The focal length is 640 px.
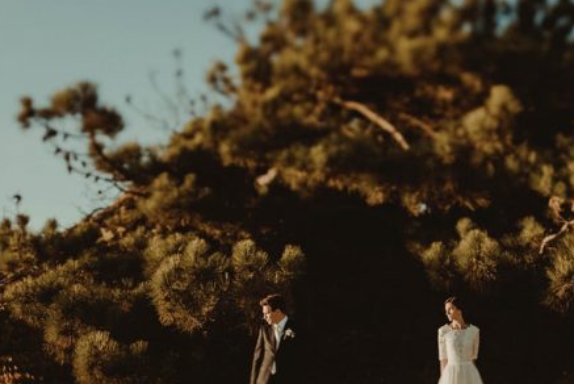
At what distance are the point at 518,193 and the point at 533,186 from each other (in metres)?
1.38

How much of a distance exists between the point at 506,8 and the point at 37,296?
8.12 m

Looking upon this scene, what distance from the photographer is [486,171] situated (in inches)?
349

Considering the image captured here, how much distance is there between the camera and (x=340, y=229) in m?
11.9

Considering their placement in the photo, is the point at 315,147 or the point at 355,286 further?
the point at 355,286

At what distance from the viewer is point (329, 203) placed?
37.1 ft

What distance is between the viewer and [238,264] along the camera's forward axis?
28.9 feet

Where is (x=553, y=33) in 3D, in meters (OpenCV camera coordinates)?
(4.33, -2.58, 9.91)

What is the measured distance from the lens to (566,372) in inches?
417

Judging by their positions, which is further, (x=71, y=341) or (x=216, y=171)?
(x=216, y=171)

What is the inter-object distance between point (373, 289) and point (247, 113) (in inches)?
156

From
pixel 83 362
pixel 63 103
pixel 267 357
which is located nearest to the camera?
pixel 267 357

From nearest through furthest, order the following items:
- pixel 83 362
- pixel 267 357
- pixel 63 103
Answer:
pixel 267 357
pixel 83 362
pixel 63 103

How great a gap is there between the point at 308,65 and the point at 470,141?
106 inches

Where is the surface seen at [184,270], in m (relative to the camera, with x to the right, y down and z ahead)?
(-1.33, 1.02, 8.64)

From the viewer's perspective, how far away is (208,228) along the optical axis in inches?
418

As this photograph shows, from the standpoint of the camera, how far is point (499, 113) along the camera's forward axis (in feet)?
26.6

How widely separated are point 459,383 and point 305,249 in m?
4.98

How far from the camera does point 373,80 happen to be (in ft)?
33.5

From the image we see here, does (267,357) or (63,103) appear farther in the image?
(63,103)

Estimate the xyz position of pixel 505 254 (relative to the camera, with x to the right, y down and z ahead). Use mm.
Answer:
(3098, 888, 8807)

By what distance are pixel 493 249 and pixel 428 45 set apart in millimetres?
2959

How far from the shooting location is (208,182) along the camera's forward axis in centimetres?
1112
